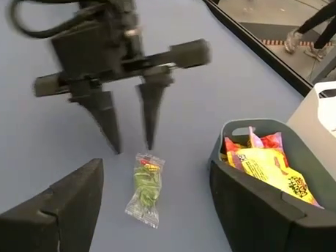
### is the gripper right of the teal container at (252, 185)
no

### Could you estimate how far the teal container at (252, 185) is from the camera?
7.9 centimeters

